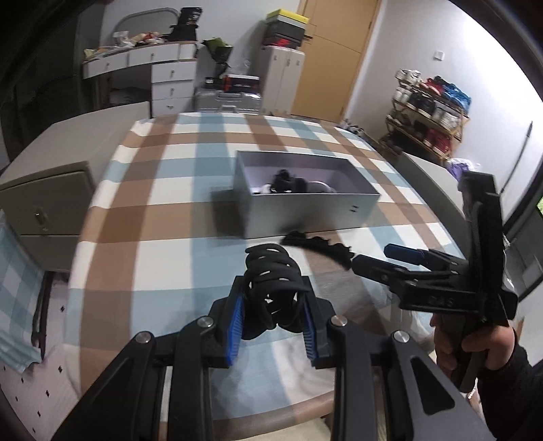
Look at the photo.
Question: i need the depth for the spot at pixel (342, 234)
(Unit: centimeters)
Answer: 28.0 cm

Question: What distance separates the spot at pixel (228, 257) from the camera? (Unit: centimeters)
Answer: 22.0 cm

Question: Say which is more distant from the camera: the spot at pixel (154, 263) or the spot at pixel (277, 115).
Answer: The spot at pixel (277, 115)

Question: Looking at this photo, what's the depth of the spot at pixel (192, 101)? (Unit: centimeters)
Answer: 131.7 cm

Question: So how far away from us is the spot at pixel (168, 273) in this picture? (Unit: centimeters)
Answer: 19.0 cm

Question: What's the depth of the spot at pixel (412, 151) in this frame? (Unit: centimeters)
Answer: 132.5 cm

